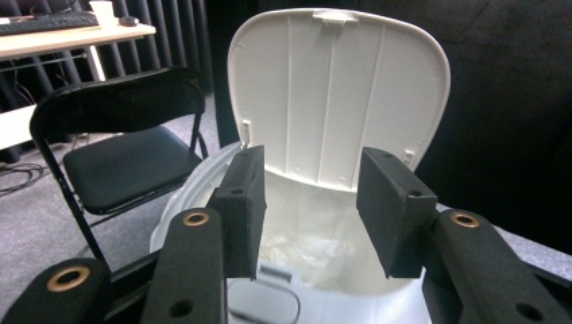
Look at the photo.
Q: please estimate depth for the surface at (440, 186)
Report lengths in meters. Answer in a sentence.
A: The range from the camera to the surface at (440, 186) is 1.191 m.
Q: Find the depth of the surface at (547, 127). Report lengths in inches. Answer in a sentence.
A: The surface at (547, 127) is at a depth of 35.5 in.
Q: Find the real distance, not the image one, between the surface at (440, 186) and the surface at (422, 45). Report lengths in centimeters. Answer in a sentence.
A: The surface at (440, 186) and the surface at (422, 45) sit about 115.2 cm from each other.
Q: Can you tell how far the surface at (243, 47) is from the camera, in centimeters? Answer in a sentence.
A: The camera sees the surface at (243, 47) at a depth of 22.9 cm.
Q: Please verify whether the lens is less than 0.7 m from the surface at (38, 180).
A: no
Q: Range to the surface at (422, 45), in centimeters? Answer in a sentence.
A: The distance between the lens and the surface at (422, 45) is 19.0 cm.
